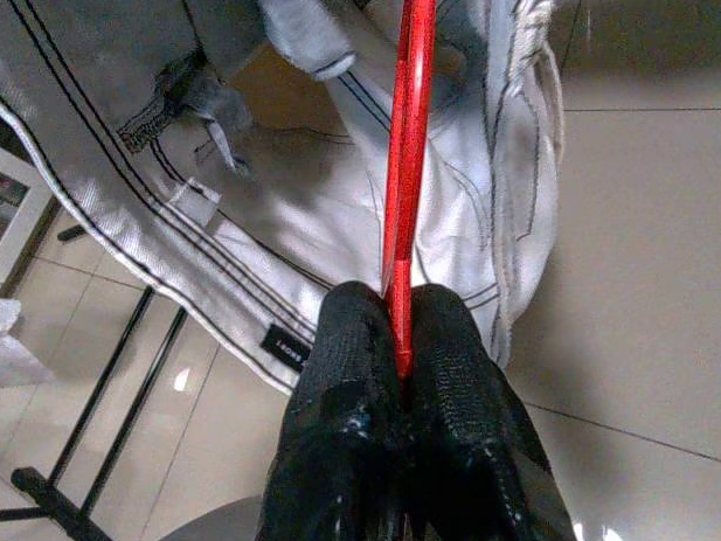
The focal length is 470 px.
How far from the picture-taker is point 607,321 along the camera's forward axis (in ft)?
2.35

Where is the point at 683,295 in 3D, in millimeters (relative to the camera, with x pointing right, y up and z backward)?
(469, -36, -692)

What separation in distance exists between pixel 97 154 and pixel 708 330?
769mm

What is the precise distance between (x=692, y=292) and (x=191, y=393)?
0.91 meters

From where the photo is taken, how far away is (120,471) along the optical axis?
996 millimetres

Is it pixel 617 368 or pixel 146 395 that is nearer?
pixel 617 368

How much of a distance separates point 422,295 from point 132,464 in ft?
3.62

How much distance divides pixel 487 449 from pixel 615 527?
711mm

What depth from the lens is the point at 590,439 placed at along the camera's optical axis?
0.66 m

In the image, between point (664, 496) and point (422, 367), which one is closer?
point (422, 367)

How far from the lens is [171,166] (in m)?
0.20

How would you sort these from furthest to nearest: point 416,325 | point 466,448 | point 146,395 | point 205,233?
point 146,395
point 205,233
point 416,325
point 466,448

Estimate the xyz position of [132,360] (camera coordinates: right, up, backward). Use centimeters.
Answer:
(-53.0, -20.9, -109.2)

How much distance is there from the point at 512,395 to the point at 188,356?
1041mm

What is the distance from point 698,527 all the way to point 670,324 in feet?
0.84

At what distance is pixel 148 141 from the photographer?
200 mm

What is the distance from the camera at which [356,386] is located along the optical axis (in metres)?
0.06

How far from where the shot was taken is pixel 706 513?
0.58 metres

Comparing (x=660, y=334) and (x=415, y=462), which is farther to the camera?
(x=660, y=334)

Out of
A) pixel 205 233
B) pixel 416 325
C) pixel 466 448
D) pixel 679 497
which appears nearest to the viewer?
pixel 466 448

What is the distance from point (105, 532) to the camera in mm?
961

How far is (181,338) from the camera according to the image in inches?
41.26

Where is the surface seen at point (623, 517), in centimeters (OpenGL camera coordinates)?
(33.9, -31.9, -61.5)
